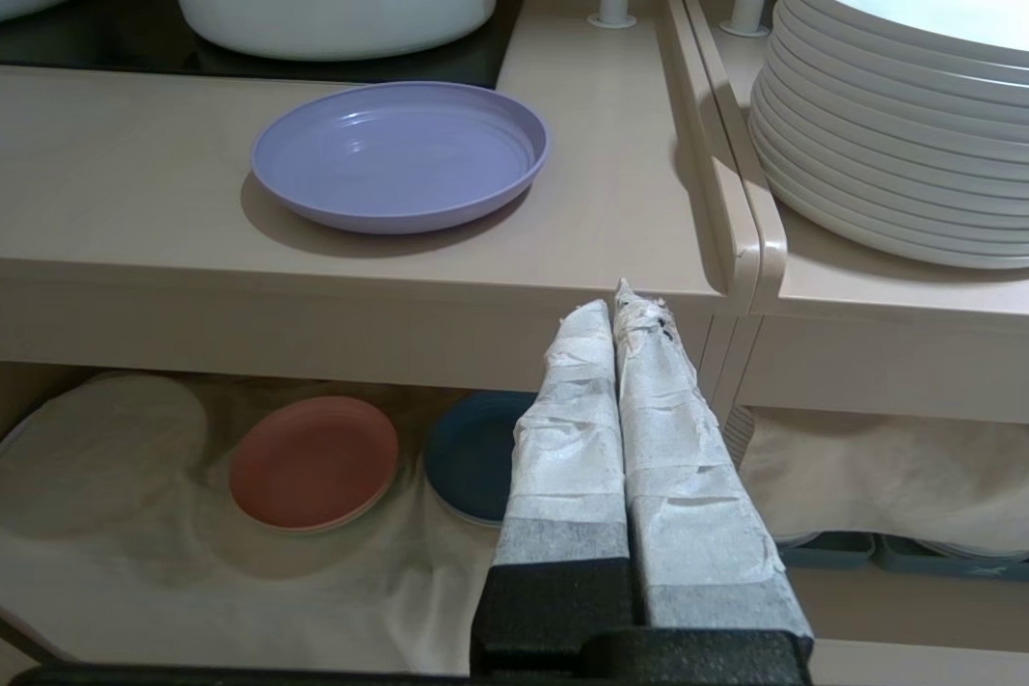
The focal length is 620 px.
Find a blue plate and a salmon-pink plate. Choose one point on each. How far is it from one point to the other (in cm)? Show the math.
Blue plate: pixel (470, 442), depth ≈ 74.7 cm
Salmon-pink plate: pixel (315, 456), depth ≈ 73.9 cm
Difference in the image plane ≈ 18.4 cm
Depth difference = 74.7 - 73.9 = 0.8 cm
Total distance = √(difference in the image plane² + depth difference²) = √(18.4² + 0.8²) = 18.4 cm
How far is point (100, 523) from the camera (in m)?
0.695
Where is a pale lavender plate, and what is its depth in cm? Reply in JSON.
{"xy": [397, 157], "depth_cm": 43.2}
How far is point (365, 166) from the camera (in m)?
0.423
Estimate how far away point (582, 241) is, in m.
0.373
